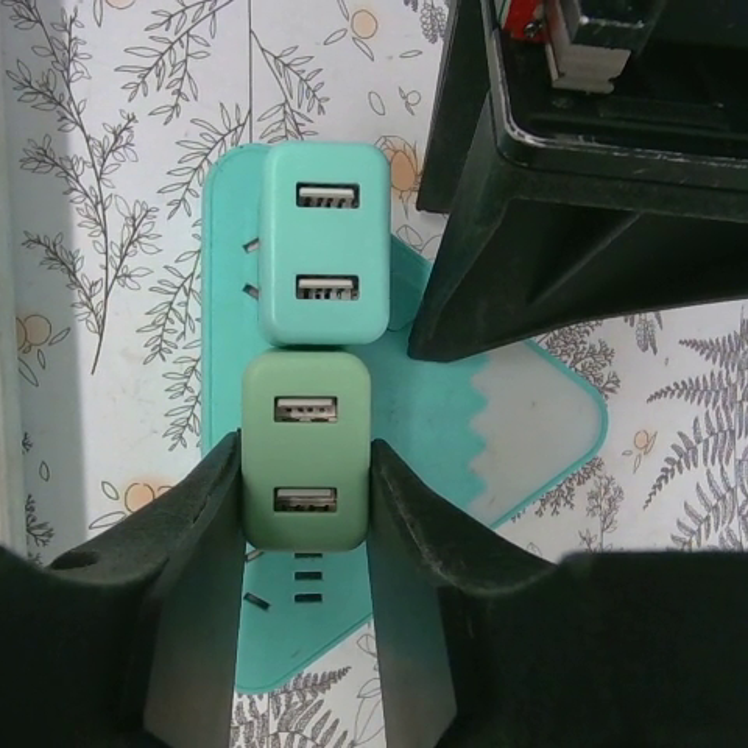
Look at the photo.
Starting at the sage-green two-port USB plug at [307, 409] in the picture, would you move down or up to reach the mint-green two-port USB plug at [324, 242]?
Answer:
Up.
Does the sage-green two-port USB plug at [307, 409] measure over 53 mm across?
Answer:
No.
